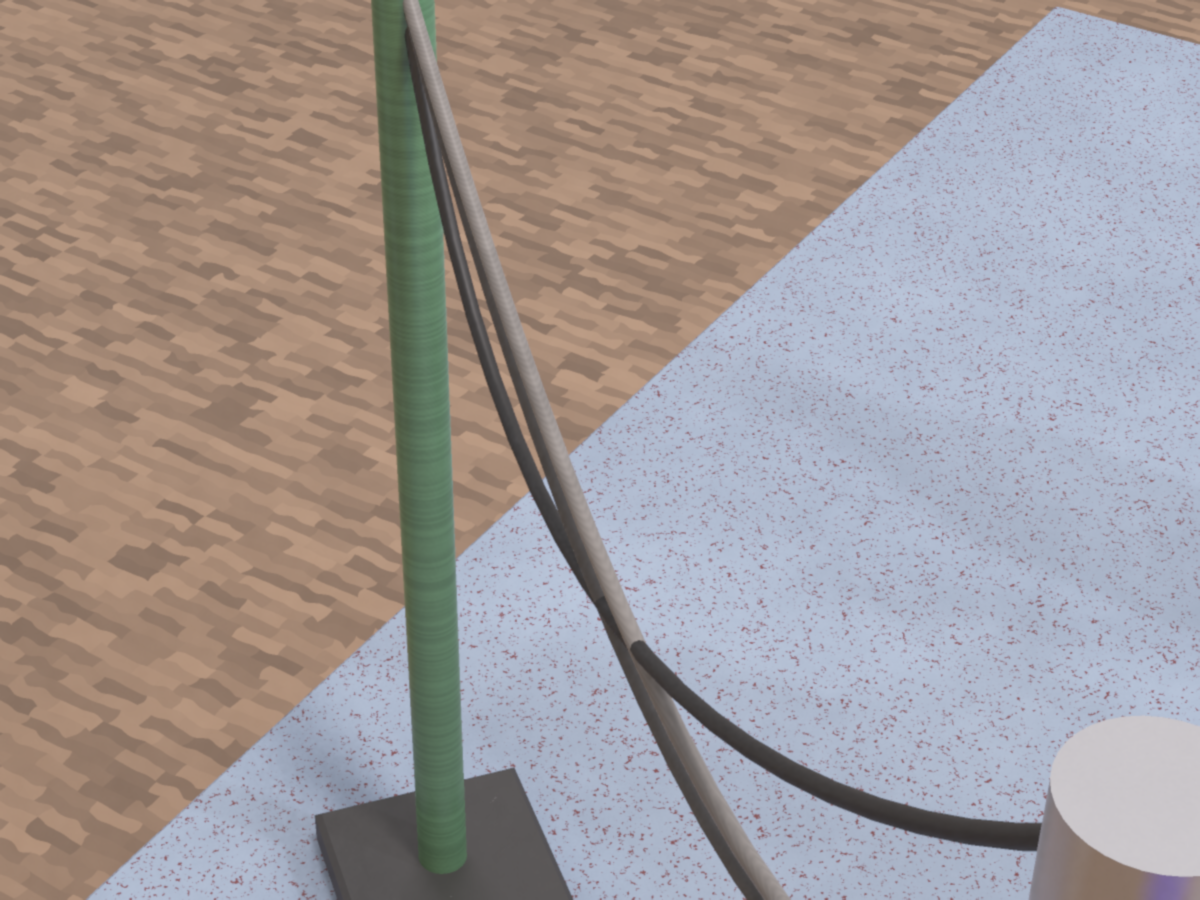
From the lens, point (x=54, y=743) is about 2.103 m away.
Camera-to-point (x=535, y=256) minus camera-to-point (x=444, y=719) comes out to 2.095 m.
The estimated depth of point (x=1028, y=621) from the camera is 0.840 m.
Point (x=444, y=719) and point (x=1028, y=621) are 0.258 m apart.
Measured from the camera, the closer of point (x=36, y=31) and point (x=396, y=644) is point (x=396, y=644).
